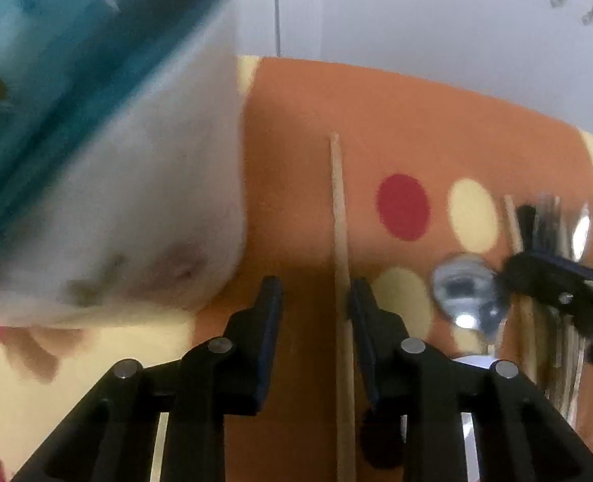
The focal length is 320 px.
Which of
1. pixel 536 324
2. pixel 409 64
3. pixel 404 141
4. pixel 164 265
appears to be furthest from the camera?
pixel 409 64

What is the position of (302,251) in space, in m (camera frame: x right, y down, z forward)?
(0.003, 0.005, 0.142)

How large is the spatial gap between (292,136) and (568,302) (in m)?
0.158

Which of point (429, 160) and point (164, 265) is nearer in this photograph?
point (164, 265)

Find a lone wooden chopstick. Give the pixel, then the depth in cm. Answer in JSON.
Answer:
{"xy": [341, 247], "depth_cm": 14.3}

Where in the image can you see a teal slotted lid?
[86,76]

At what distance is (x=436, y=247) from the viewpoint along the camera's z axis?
0.142 meters

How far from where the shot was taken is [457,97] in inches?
6.92

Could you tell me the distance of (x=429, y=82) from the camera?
7.11 inches

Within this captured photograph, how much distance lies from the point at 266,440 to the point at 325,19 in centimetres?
51.0

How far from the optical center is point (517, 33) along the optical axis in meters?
0.314

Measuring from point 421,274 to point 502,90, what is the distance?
51.4 cm

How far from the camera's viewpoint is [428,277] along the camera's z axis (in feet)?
0.448

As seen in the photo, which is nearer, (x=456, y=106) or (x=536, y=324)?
(x=536, y=324)

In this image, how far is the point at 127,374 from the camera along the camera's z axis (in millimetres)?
68

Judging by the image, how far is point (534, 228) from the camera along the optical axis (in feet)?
0.456

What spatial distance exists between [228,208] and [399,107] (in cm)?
13.7

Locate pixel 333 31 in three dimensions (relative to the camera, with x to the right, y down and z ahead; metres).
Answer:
(0.055, -0.328, 0.414)

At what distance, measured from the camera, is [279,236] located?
14.5cm
